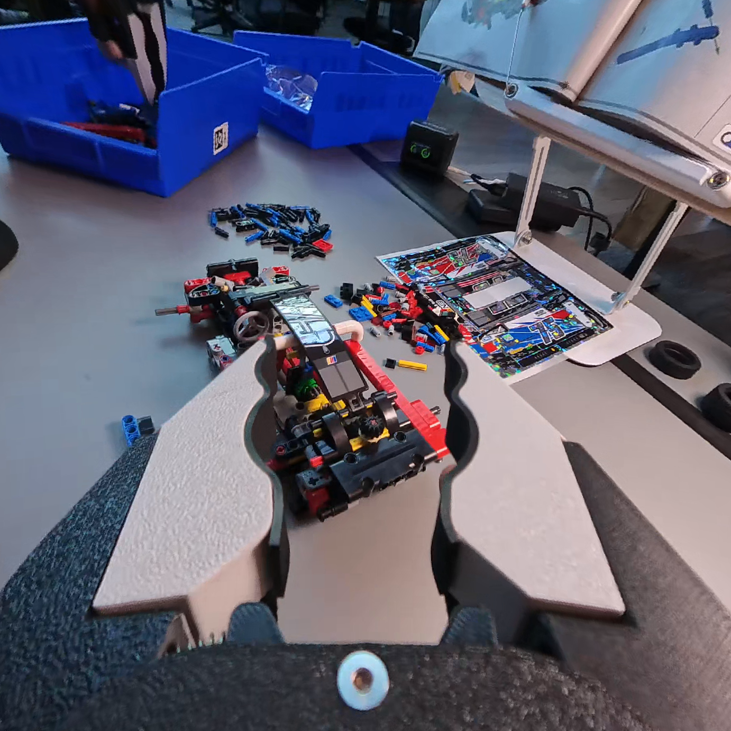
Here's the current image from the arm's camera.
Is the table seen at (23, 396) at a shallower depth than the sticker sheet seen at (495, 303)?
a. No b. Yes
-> b
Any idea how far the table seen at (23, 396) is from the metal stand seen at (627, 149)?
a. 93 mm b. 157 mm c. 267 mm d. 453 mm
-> d
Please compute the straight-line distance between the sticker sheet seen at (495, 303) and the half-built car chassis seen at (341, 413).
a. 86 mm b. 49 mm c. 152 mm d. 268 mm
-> d
